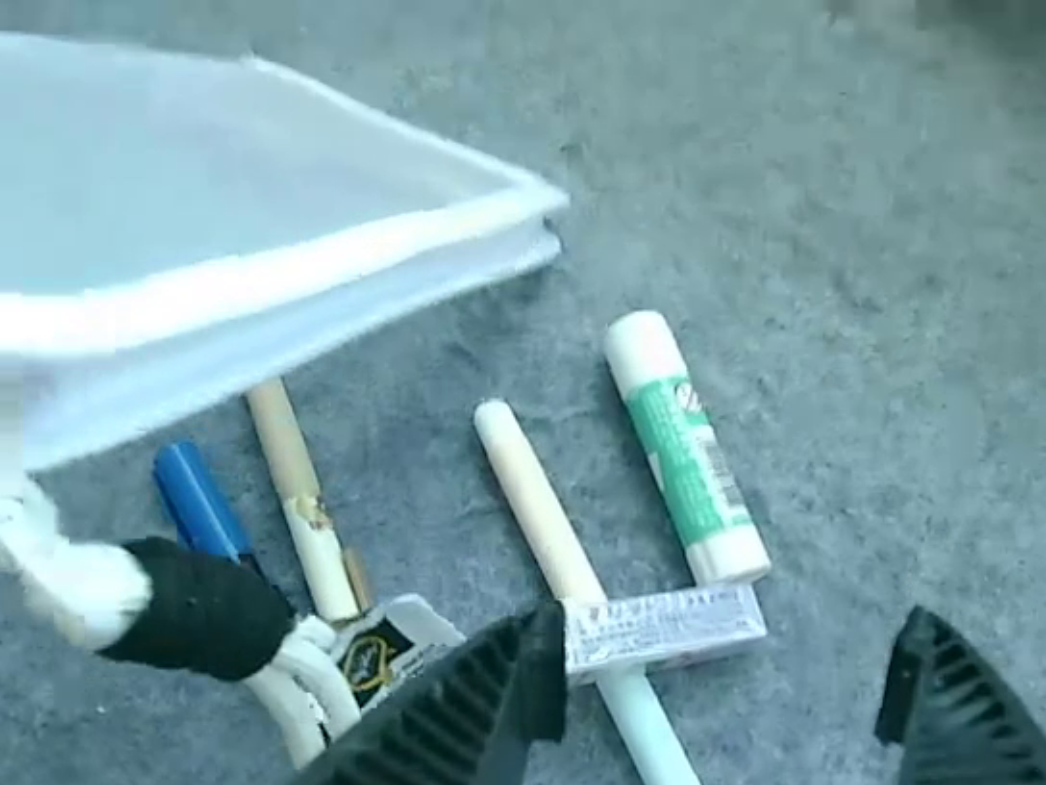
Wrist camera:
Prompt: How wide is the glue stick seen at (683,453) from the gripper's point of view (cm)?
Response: approximately 1.9 centimeters

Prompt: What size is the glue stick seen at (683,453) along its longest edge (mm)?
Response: approximately 83 millimeters

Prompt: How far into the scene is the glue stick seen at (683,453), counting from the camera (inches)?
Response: approximately 9.2 inches

